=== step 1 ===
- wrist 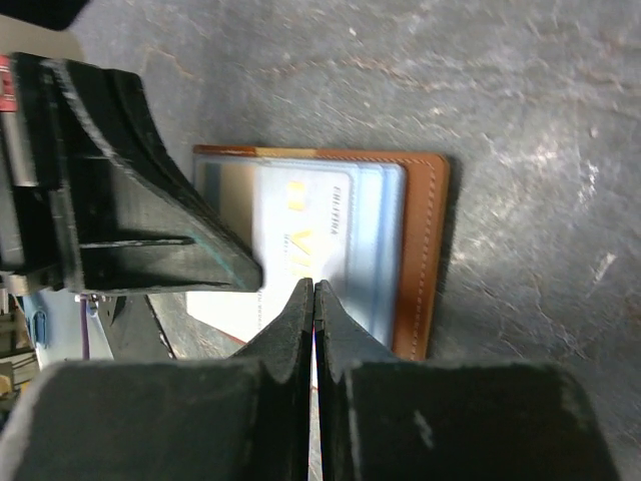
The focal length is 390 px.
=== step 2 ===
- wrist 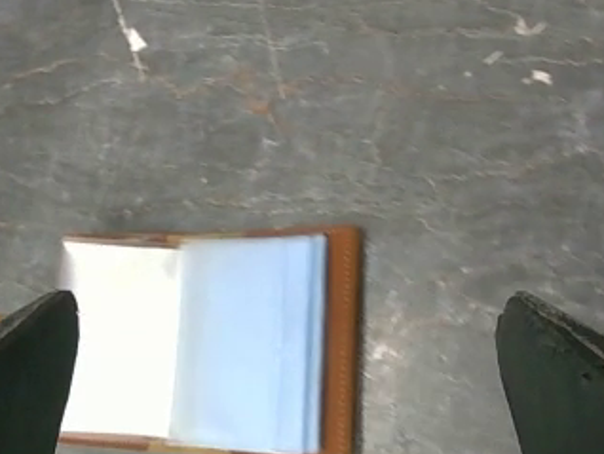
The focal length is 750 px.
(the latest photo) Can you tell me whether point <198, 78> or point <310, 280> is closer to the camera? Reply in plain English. Pretty sure it's point <310, 280>.
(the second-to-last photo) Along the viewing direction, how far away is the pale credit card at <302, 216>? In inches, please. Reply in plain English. It's 6.4 inches away.
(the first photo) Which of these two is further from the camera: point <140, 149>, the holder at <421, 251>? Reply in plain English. Farther: point <140, 149>
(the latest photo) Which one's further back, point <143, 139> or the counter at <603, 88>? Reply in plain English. The farther one is point <143, 139>.
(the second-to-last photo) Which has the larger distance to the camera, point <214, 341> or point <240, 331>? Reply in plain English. That would be point <214, 341>.
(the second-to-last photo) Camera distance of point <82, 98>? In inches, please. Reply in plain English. About 6.1 inches.
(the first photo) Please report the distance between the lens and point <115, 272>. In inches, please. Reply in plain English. Roughly 7.3 inches from the viewpoint.
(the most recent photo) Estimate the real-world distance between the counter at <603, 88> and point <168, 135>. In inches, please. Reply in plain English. Just about 8.4 inches.
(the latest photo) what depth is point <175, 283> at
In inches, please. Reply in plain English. Around 14.2 inches.
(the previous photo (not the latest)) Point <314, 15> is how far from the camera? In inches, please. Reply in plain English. It's roughly 6.4 inches from the lens.
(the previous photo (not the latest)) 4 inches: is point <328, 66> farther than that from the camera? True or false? True
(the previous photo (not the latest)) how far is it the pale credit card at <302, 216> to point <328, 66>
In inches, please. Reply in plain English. Straight line: 2.4 inches.
